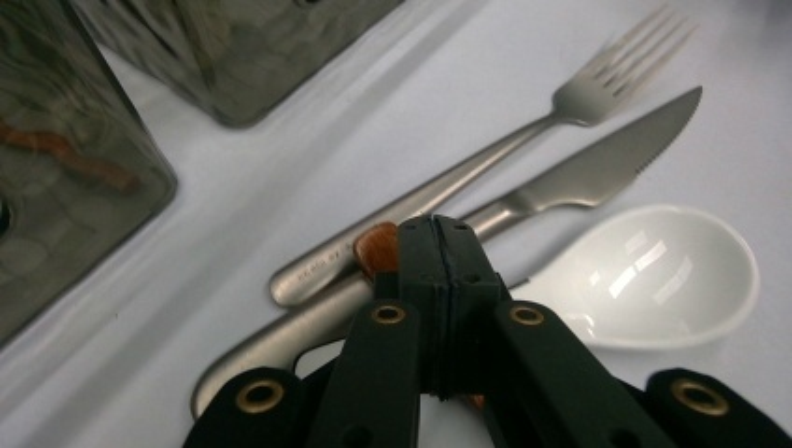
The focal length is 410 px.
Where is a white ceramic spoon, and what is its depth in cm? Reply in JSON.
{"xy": [652, 271], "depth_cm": 12.7}
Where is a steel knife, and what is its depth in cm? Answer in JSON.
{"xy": [608, 157], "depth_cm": 15.5}
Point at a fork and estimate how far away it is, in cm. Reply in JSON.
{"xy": [578, 92], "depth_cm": 17.1}
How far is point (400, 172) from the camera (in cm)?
14.5
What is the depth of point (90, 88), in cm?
8.8
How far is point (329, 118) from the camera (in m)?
0.153
